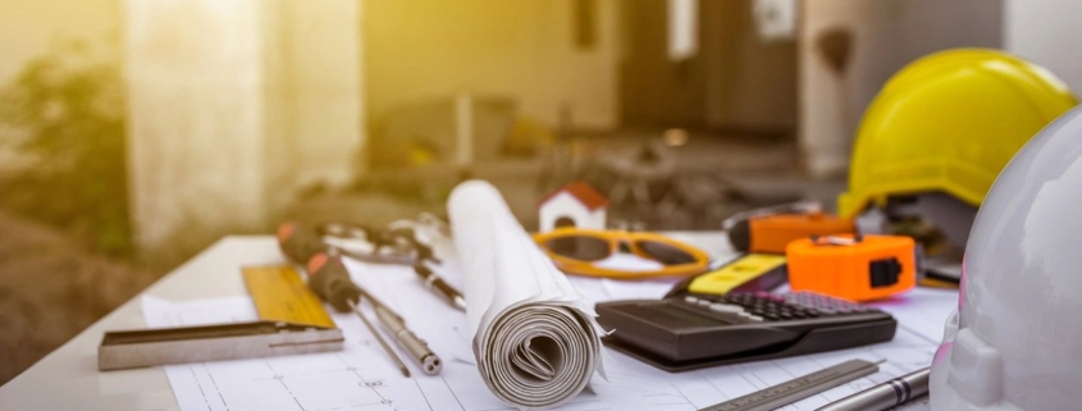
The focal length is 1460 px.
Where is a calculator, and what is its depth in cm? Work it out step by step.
Location: (738, 328)
Endpoints: (605, 328), (896, 323)
Size in the image = sqrt((896 - 605)**2 + (328 - 323)**2) = 291 px
Physical size ~ 17.7 cm
Depth = focal length * physical size / size in the image = 1460 * 17.7 / 291 = 88.8 cm
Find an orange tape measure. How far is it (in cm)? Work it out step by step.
Location: (853, 265)
Endpoints: (789, 265), (916, 265)
Size in the image = 916 - 789 = 127 px
Physical size ~ 8.8 cm
Depth = focal length * physical size / size in the image = 1460 * 8.8 / 127 = 101.2 cm
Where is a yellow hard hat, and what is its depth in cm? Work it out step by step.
Location: (950, 126)
Endpoints: (838, 202), (1050, 74)
Size in the image = sqrt((1050 - 838)**2 + (202 - 74)**2) = 248 px
Physical size ~ 20.1 cm
Depth = focal length * physical size / size in the image = 1460 * 20.1 / 248 = 118.3 cm
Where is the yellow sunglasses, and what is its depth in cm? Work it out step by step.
Location: (616, 245)
Endpoints: (538, 245), (708, 261)
Size in the image = sqrt((708 - 538)**2 + (261 - 245)**2) = 171 px
Physical size ~ 13.9 cm
Depth = focal length * physical size / size in the image = 1460 * 13.9 / 171 = 118.7 cm
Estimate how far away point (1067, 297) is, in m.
0.697
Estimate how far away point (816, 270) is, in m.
1.020
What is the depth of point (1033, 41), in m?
1.318
